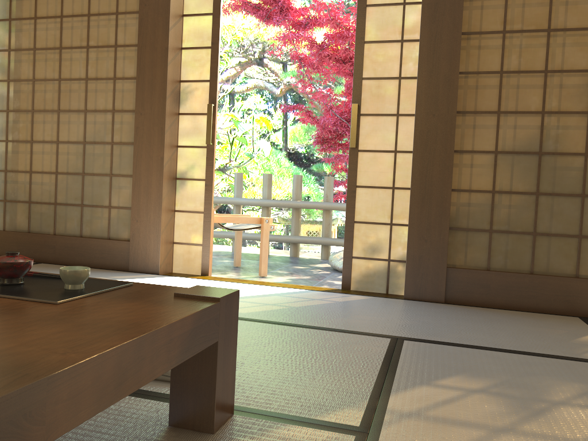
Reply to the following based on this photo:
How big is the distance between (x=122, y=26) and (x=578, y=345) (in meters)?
3.71

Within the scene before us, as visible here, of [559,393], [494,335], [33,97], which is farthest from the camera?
[33,97]

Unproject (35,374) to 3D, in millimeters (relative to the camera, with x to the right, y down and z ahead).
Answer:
(-364, 216, 717)

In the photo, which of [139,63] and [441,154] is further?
[139,63]

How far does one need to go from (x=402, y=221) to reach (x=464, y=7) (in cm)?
143

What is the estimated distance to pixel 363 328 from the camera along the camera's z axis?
8.11 feet

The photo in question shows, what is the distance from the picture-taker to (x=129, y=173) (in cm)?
394

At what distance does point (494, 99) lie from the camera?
10.5 ft

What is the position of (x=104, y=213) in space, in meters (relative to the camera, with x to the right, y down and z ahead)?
(-1.49, -0.05, 4.01)

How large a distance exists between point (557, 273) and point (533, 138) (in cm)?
85

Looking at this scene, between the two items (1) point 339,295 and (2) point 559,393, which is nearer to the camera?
(2) point 559,393

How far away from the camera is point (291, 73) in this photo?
9774mm

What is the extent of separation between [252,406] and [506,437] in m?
0.70

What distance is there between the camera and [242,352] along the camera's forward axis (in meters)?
1.98

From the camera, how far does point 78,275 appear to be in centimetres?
129

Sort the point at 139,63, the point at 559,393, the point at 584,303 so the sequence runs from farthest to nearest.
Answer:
1. the point at 139,63
2. the point at 584,303
3. the point at 559,393

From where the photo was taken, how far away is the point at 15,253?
1322 mm

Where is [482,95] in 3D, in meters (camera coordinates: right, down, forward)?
(1.19, -0.79, 3.23)

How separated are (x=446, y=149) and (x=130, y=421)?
2.53 meters

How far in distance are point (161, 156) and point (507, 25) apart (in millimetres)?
2503

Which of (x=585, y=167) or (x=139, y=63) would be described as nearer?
(x=585, y=167)

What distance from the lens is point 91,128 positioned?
4027 mm

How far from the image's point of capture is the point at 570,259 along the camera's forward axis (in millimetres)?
3119
